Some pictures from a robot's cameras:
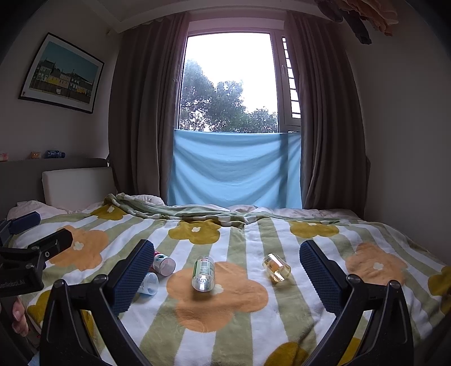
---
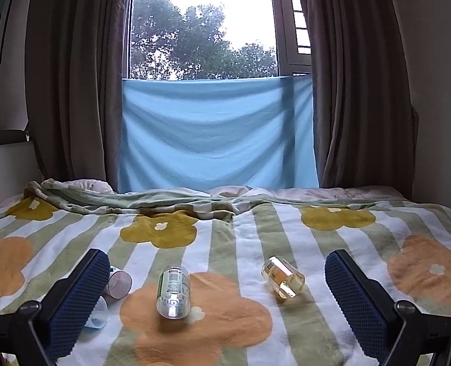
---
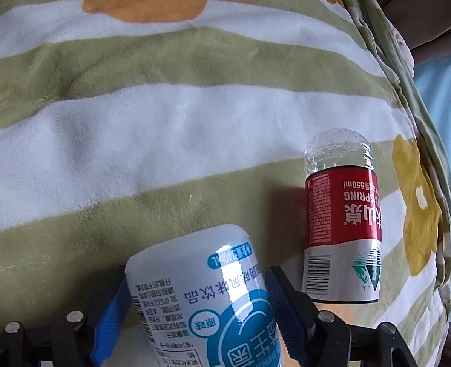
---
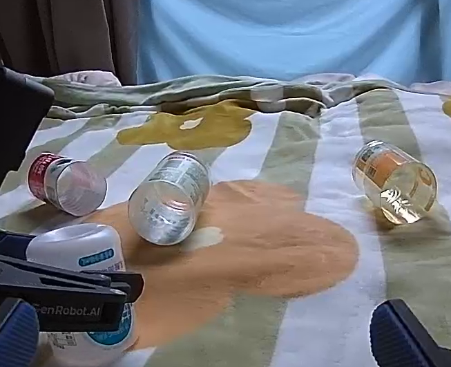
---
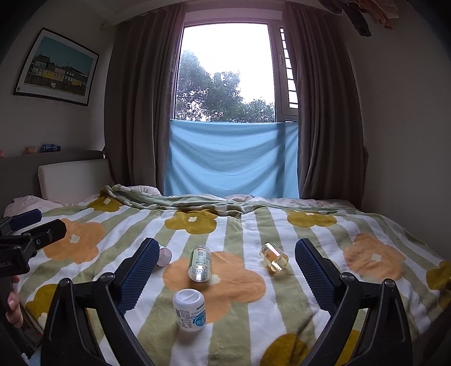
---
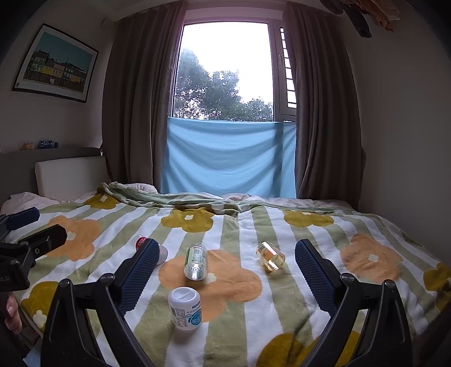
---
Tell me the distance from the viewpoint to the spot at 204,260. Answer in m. 0.43
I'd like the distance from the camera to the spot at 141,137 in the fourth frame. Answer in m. 0.71
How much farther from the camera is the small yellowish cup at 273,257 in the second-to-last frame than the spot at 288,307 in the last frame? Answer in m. 0.15
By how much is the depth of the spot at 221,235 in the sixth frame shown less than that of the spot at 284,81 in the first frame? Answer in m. 0.57
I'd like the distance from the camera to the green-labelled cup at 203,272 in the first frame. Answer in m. 0.41
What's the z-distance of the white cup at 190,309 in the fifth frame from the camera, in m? 0.25
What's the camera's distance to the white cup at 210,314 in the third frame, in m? 0.07
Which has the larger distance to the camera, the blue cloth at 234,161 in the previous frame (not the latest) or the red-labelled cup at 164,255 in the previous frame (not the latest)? blue cloth
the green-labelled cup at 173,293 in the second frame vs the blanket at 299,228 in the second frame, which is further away blanket
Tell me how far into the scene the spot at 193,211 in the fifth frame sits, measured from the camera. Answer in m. 0.87
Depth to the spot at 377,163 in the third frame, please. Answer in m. 0.26
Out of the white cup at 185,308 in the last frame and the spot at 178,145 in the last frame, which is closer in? white cup at 185,308 in the last frame
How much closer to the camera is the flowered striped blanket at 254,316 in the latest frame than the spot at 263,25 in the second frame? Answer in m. 0.98
